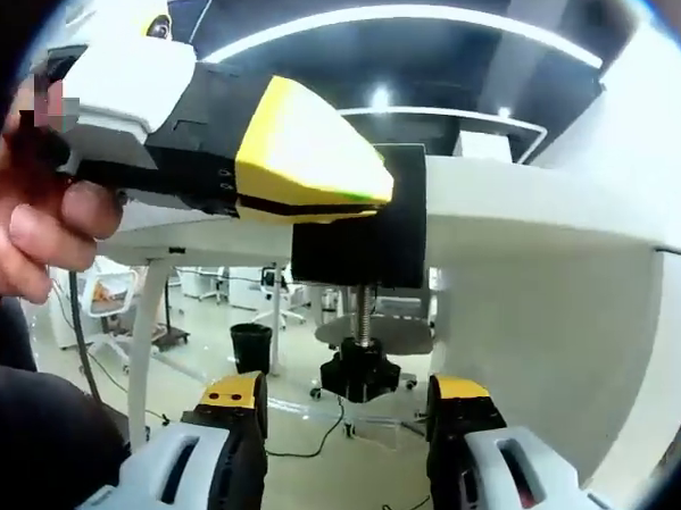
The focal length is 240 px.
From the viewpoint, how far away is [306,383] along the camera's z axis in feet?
4.144

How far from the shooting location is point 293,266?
0.287ft

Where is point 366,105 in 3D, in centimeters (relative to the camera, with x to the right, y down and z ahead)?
(35.7, -217.9, 296.7)

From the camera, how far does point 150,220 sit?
0.122 metres

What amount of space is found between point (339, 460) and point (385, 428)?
0.285 meters

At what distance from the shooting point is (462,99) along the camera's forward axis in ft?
8.108

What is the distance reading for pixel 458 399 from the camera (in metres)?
0.071

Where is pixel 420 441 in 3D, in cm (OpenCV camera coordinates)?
(31.8, 76.6, 72.0)

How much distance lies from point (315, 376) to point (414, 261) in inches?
59.51

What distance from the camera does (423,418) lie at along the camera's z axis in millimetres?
877

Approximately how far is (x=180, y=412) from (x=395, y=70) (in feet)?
11.944

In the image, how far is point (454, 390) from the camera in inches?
3.04

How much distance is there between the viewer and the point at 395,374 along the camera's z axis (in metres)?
0.097

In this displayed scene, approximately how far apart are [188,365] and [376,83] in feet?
11.716

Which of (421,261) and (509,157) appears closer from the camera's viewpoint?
(421,261)

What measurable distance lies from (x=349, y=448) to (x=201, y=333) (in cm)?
177.4

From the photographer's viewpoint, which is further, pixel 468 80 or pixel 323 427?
pixel 468 80

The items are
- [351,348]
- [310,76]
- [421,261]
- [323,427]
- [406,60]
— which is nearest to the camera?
[421,261]

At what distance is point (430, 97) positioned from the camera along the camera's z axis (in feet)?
8.524

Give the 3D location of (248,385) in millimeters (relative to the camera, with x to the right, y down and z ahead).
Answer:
(-40, 56, 87)

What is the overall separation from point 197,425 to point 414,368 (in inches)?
66.23

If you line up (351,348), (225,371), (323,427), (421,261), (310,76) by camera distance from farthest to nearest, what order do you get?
(310,76)
(225,371)
(323,427)
(351,348)
(421,261)

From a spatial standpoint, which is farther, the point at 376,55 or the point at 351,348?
the point at 376,55
